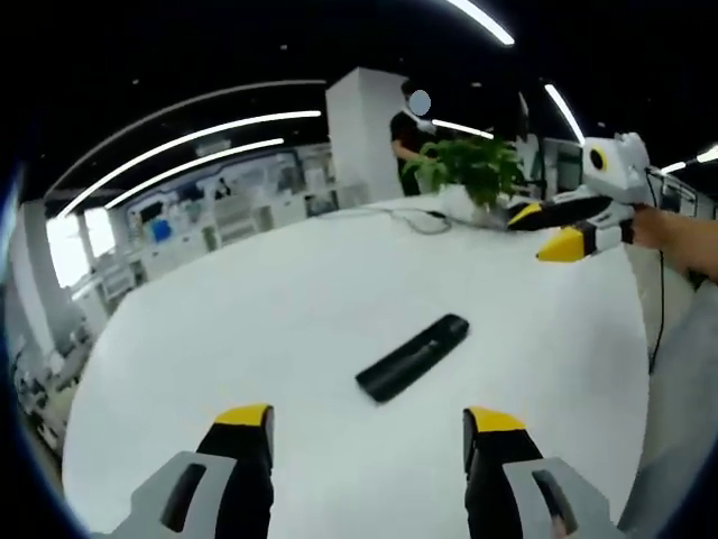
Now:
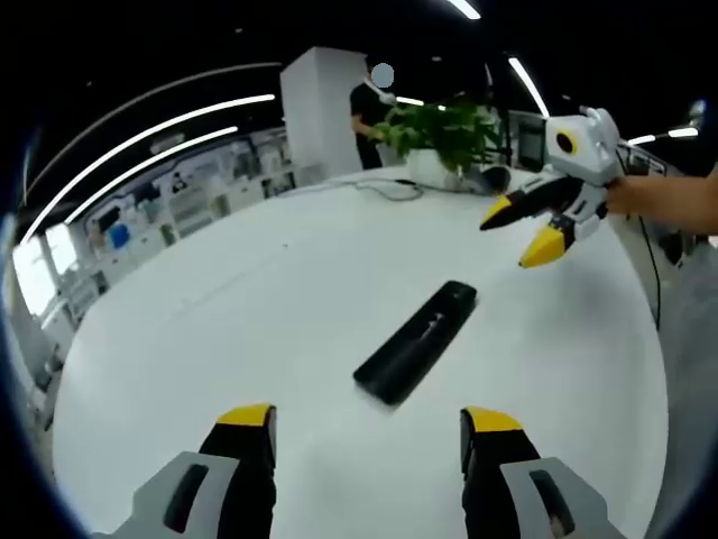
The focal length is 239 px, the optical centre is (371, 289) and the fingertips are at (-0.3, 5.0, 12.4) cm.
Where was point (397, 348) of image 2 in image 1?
[394, 361]
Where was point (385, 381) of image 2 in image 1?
[381, 386]
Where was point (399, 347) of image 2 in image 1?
[397, 361]
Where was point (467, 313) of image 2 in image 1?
[459, 341]
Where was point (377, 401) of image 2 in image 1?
[372, 400]
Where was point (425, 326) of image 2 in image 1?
[419, 348]
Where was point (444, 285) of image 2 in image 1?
[444, 317]
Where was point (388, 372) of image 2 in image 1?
[385, 379]
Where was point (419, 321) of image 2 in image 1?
[415, 344]
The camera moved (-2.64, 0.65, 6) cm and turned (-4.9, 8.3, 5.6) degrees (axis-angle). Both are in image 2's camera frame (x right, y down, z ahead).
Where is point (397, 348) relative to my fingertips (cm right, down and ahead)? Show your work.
In image 1: (394, 361)
Lens distortion: small
With the camera's turn undone = (394, 361) rotated by (4.9, -8.3, -5.6) degrees = (365, 338)
Shift in x = 365 − 397 = -32 px
Pixels from centre = 365 − 371 = -6 px
Depth = (focal length × move right − pixels from centre × move ahead) ÷ shift = (239 × (-2.64) − (-6) × 6) ÷ (-32) = (-630.96 − (-36)) ÷ (-32) = -594.96 ÷ (-32) = 18.6 cm
Right of the camera = (x − centre x) × depth ÷ focal length = (397 − 371) × 18.6 ÷ 239 = 2.0 cm
Down from the camera = (y − centre y) × depth ÷ focal length = (348 − 289) × 18.6 ÷ 239 = 4.6 cm
From the fingertips = (right, down, depth) − fingertips = (2.0, 4.6, 18.6) − (-0.3, 5.0, 12.4) = (2.3, -0.4, 6.2) cm
If I closed now, would that point be between the fingertips? no
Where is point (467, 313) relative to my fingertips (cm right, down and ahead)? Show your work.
In image 1: (459, 341)
Lens distortion: small
With the camera's turn undone = (459, 341) rotated by (4.9, -8.3, -5.6) degrees = (424, 312)
Shift in x = 424 − 467 = -43 px
Pixels from centre = 424 − 371 = 53 px
Depth = (focal length × move right − pixels from centre × move ahead) ÷ shift = (239 × (-2.64) − 53 × 6) ÷ (-43) = (-630.96 − 318) ÷ (-43) = -948.96 ÷ (-43) = 22.1 cm
Right of the camera ≈ 9.4 cm
Down from the camera ≈ 2.4 cm
From the fingertips = (right, down, depth) − fingertips = (9.4, 2.4, 22.1) − (-0.3, 5.0, 12.4) = (9.7, -2.6, 9.7) cm
If I closed now, would that point be between the fingertips? no
